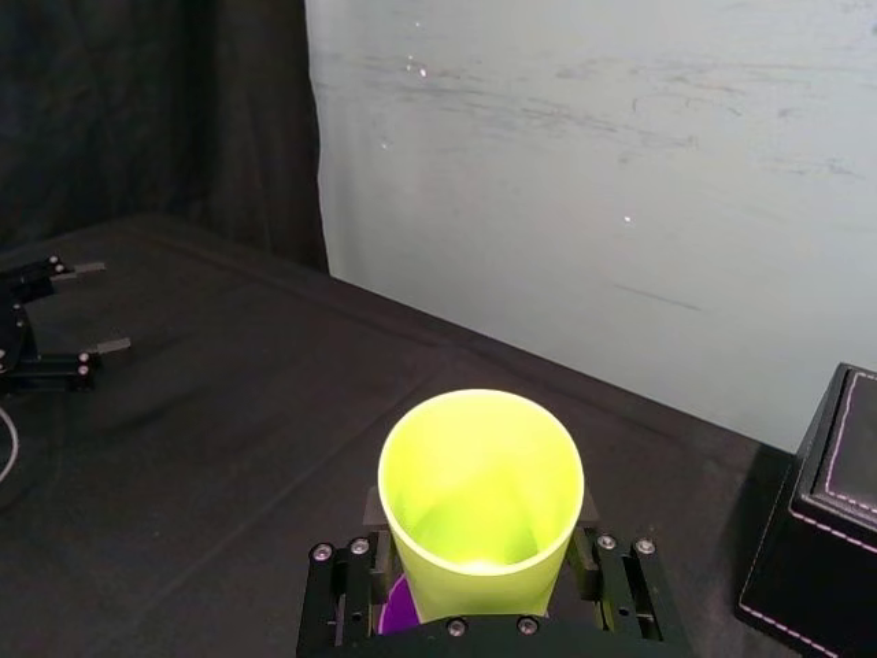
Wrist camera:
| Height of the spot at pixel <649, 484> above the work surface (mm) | 0 |
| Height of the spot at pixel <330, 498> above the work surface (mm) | 0 |
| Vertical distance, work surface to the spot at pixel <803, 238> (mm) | 67 |
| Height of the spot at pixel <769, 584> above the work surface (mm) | 37 |
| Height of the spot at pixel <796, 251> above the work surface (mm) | 51 |
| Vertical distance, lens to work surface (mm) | 281 |
